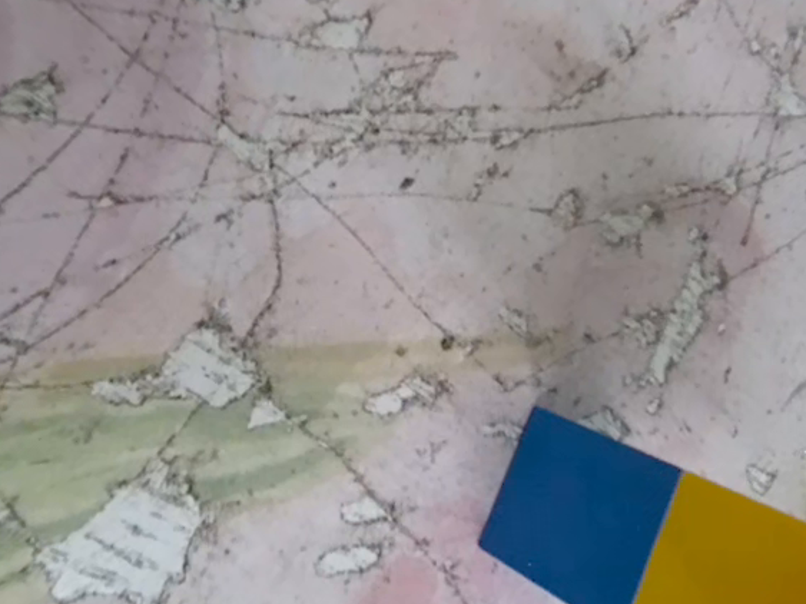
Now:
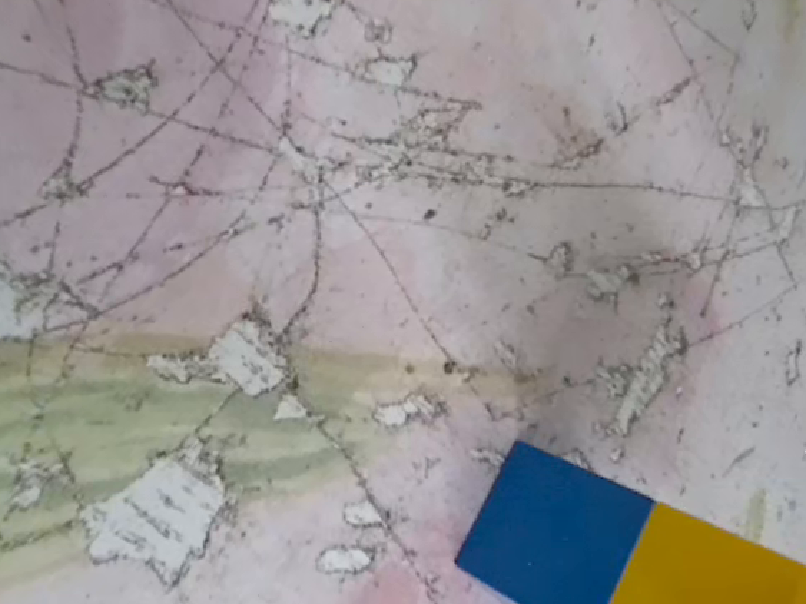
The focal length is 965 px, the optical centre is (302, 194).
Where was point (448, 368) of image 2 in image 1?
[446, 344]
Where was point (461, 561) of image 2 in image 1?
[484, 543]
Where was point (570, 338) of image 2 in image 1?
[587, 291]
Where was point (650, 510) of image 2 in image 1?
[677, 481]
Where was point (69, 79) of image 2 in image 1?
out of view
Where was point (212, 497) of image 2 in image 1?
[186, 518]
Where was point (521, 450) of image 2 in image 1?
[540, 418]
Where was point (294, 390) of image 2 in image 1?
[267, 393]
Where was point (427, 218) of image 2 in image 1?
[404, 187]
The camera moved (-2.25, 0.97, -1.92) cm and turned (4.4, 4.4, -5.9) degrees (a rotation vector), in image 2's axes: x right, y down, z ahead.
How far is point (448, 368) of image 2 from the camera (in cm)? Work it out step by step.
Same point in image 1: (446, 344)
Lens distortion: small, but non-square pixels can throw off triangulation
Depth ≈ 21.7 cm
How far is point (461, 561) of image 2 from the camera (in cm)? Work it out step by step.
Same point in image 1: (484, 543)
Lens distortion: small, but non-square pixels can throw off triangulation
Depth ≈ 22.5 cm
